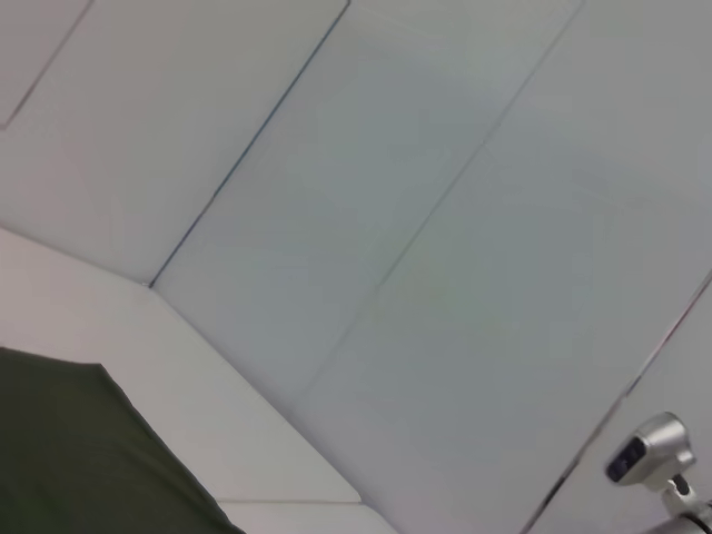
When you look at this photo, can you tell me which of the two, the spot at [257, 98] or the spot at [203, 415], is positioned farther away from the camera that took it?

the spot at [257, 98]

which is nearer, the spot at [314, 224] or the spot at [553, 209]

the spot at [553, 209]

I'd like the distance from the camera to the spot at [259, 142].

1.253 m

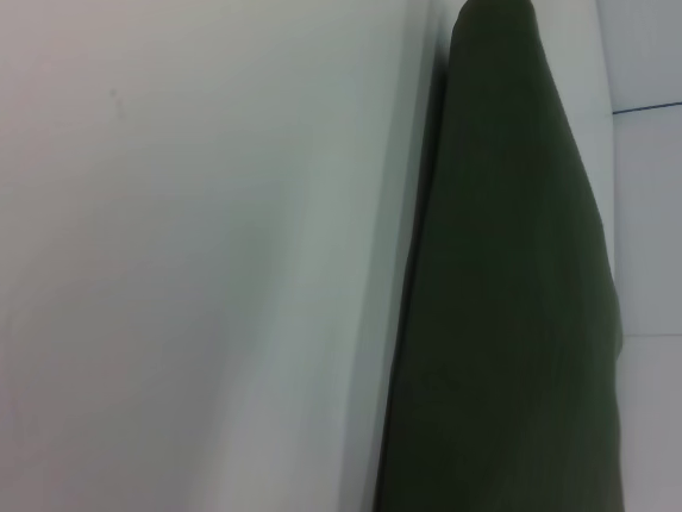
When you look at this photo, can you tell me which of the two, the spot at [225, 235] or the spot at [415, 66], is positioned farther away from the camera that took it?

the spot at [415, 66]

which is nearer, the spot at [63, 158] or the spot at [427, 186]

the spot at [63, 158]

I'd like the distance from the camera to the spot at [175, 70].

0.142 m

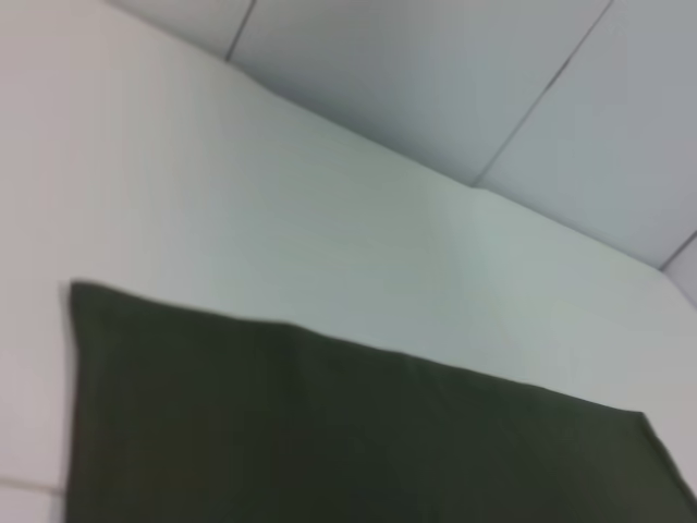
When you look at this photo, can you tell me which of the two, the spot at [241, 404] or the spot at [369, 143], is positioned farther away from the camera that took it?

the spot at [369, 143]

which is nearer, the spot at [403, 432] or the spot at [614, 147]

the spot at [403, 432]

I'd like the distance from the camera to the spot at [325, 422].

0.400 m

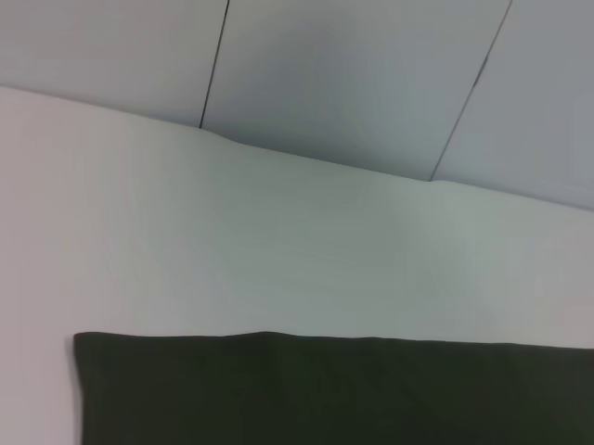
When you look at this photo, can you tell me which of the two, the spot at [366, 227] or the spot at [457, 196], is positioned farther away from the camera that took it?

the spot at [457, 196]

which is nearer, the spot at [558, 278] or the spot at [339, 146]

the spot at [558, 278]

I'd like the distance from the camera to the spot at [296, 301].

0.501 m

